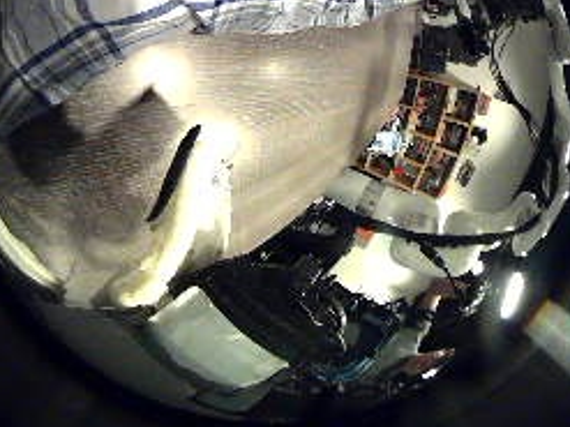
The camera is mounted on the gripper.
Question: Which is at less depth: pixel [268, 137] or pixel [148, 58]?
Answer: pixel [148, 58]

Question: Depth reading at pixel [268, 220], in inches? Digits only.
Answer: 8.2

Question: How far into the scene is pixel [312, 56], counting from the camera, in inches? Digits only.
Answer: 3.9

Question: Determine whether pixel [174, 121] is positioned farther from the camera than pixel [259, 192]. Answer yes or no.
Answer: no

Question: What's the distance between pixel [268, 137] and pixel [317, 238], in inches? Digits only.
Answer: 17.1

